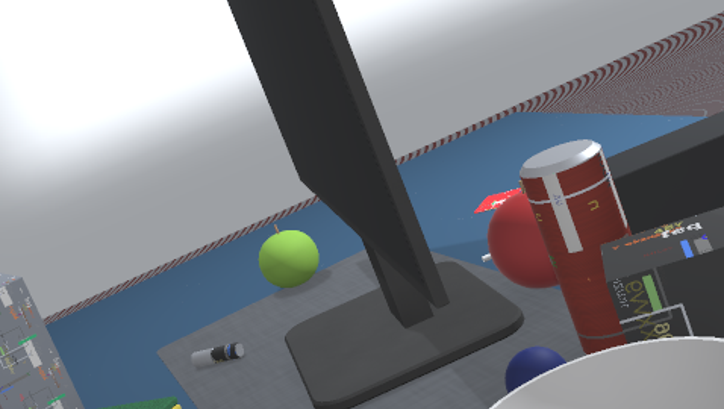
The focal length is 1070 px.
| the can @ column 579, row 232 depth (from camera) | 0.65 m |
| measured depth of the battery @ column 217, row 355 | 0.97 m |
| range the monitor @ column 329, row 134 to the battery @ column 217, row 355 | 0.33 m |
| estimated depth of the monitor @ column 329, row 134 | 0.71 m |
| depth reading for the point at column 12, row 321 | 0.87 m |
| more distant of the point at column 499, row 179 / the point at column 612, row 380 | the point at column 499, row 179 |
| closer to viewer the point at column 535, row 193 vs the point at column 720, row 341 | the point at column 720, row 341 |
